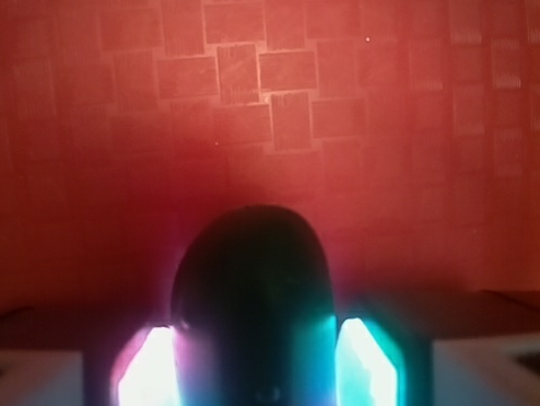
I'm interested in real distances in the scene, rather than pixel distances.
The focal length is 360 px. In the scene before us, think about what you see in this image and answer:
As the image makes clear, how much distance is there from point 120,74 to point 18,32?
0.017 meters

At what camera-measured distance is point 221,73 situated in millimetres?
56

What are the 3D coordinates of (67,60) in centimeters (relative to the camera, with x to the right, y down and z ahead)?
(-3.1, -2.2, 5.2)

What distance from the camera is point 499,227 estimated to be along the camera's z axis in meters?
0.069

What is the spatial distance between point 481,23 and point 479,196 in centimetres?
3.1

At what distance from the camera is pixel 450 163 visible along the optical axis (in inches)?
2.58

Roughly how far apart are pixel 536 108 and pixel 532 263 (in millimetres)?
30

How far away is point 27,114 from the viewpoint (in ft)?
0.170

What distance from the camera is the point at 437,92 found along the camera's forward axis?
0.063 meters

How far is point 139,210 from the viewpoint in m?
0.057

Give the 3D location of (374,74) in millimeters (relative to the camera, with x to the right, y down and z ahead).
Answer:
(18, -21, 61)

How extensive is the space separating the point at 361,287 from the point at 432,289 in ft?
0.046

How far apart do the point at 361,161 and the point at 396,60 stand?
0.018 m

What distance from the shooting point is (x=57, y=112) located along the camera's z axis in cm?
5.3

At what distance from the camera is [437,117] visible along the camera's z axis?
0.064m

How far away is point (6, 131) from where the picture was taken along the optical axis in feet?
0.170

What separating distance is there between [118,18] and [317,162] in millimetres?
39

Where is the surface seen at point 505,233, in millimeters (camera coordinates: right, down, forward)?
(45, 6, 69)
